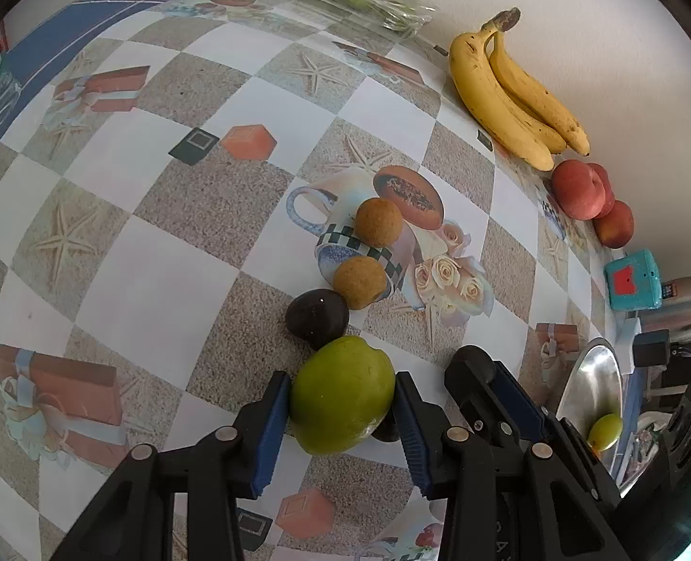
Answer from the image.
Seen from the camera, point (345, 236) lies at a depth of 0.155m.
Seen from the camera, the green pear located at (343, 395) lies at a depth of 0.097m.
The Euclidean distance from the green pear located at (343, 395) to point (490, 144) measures 0.264m.
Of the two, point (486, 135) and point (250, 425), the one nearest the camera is point (250, 425).
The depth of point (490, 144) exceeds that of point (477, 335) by 0.064m.
